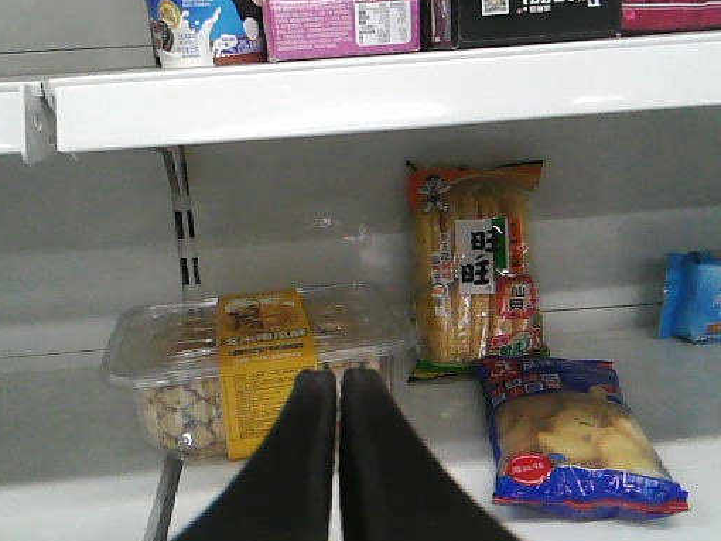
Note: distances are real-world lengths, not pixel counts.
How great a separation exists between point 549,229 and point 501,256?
10.5 cm

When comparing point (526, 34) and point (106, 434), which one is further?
point (106, 434)

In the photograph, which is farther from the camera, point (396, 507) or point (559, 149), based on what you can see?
point (559, 149)

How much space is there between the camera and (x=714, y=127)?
0.715m

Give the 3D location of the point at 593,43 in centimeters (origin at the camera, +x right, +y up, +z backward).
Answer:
(10.2, 10.0, -30.9)

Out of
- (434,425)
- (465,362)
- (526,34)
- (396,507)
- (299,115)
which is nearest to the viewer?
(396,507)

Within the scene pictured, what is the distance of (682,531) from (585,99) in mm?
293

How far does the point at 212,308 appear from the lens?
0.605m

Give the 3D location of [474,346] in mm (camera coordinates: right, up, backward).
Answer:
(107, -72, -661)

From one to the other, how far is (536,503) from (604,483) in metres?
0.043

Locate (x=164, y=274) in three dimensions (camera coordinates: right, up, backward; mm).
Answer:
(-199, -5, -706)

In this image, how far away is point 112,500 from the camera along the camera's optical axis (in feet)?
1.681

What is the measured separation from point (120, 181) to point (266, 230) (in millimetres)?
149

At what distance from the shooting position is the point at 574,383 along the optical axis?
562 millimetres

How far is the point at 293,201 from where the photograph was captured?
69.4 centimetres

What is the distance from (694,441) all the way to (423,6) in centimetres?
38.4

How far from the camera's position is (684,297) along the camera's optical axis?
68.9 centimetres

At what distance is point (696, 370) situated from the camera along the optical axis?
2.134 feet

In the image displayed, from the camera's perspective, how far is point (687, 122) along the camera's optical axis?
0.710 meters

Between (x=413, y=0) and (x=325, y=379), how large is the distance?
0.312m

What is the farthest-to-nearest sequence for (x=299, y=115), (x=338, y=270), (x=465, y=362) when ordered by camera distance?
1. (x=338, y=270)
2. (x=465, y=362)
3. (x=299, y=115)

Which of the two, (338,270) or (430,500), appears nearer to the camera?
(430,500)

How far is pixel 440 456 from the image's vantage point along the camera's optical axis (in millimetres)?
543
